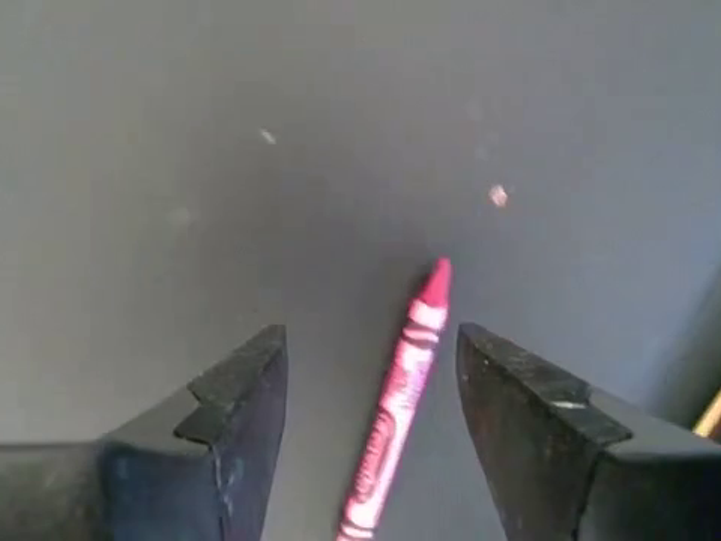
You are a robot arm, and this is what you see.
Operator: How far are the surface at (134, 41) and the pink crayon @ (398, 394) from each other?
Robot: Roughly 0.112 m in a straight line.
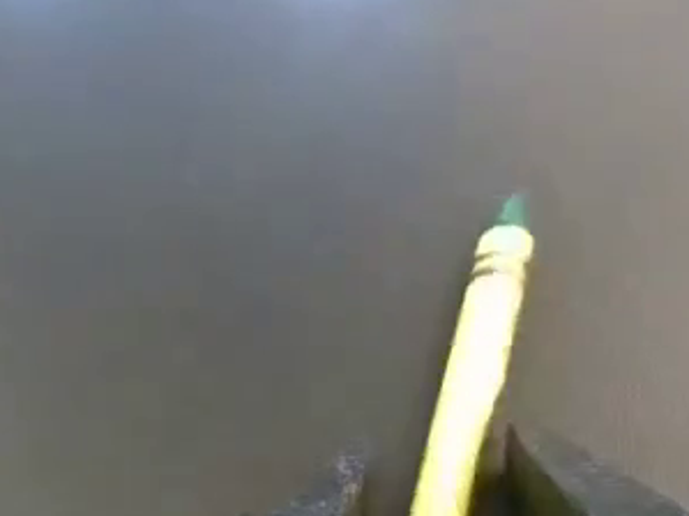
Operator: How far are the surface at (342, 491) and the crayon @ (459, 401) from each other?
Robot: Roughly 0.028 m in a straight line.
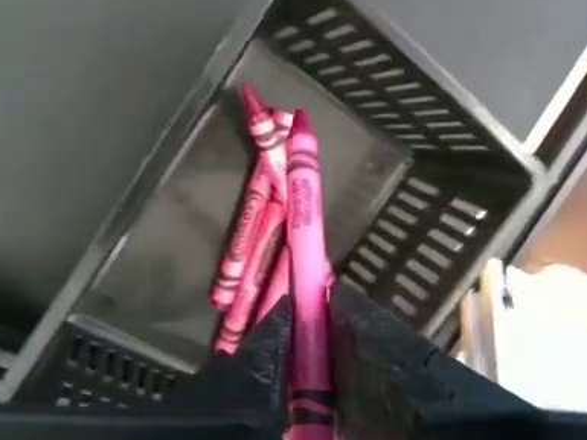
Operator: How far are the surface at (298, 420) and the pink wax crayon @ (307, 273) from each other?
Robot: Roughly 0.030 m in a straight line.
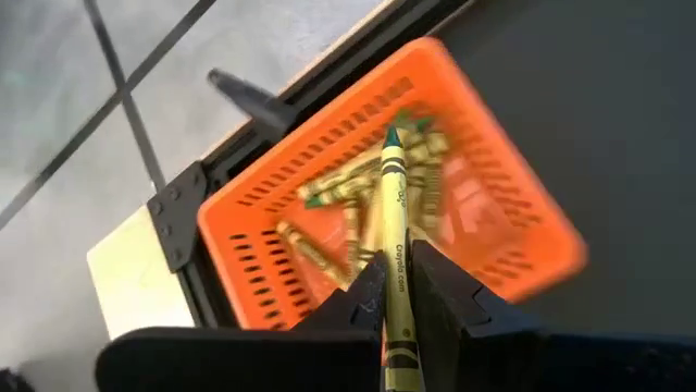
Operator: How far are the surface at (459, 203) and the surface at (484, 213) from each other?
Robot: Roughly 0.014 m in a straight line.
